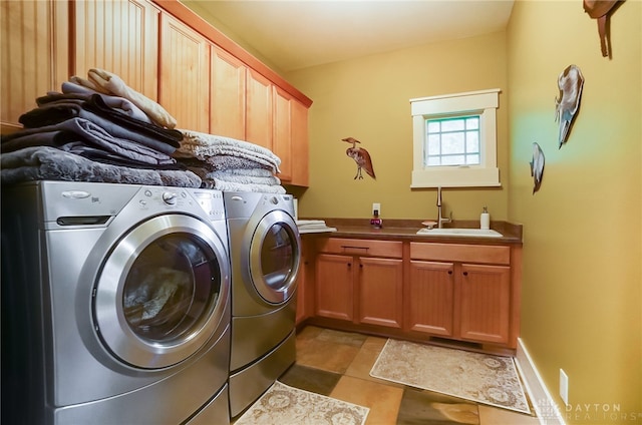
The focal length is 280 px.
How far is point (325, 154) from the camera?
2992mm

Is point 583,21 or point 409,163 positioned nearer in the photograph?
point 583,21

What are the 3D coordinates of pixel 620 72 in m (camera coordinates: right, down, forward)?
(0.87, -0.40, 0.82)

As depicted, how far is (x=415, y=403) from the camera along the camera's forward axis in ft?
4.80

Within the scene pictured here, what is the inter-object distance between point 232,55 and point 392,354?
7.93ft

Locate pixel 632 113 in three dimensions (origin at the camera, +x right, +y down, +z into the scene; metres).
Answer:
(0.84, -0.27, 0.77)

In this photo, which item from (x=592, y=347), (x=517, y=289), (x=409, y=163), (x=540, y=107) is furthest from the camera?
(x=409, y=163)

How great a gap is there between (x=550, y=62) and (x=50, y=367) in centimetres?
220

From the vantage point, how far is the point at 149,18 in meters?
1.54

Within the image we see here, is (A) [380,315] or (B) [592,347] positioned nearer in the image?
(B) [592,347]

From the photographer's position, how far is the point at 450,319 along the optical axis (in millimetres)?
2008

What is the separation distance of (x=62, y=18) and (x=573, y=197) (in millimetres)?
2205

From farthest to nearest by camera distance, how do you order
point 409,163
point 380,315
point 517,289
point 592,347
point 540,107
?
point 409,163 → point 380,315 → point 517,289 → point 540,107 → point 592,347

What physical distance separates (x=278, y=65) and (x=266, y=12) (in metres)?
0.84

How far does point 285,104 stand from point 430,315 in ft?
7.15

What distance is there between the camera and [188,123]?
1.74 meters

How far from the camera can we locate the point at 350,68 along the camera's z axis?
2869mm

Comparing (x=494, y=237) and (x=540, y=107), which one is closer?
(x=540, y=107)

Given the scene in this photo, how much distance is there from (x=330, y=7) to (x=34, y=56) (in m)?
1.80

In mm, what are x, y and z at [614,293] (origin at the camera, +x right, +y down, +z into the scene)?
(876, 241, 848)

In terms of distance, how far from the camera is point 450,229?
2480mm

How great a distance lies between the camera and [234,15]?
2.21 metres

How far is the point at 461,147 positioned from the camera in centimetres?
258
